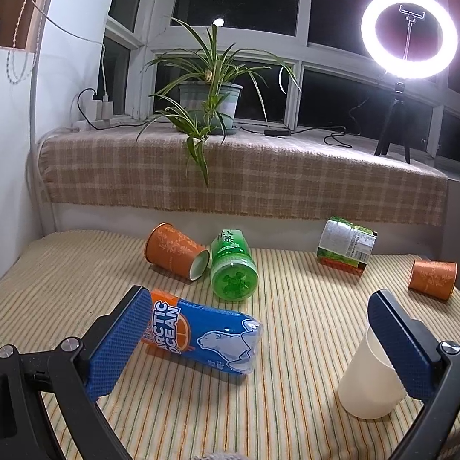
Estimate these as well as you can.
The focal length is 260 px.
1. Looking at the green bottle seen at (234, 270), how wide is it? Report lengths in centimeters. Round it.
6 cm
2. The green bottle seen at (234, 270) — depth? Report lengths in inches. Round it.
13 in
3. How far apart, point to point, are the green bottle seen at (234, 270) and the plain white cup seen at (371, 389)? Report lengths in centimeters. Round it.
22 cm
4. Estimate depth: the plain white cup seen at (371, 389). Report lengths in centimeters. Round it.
17 cm
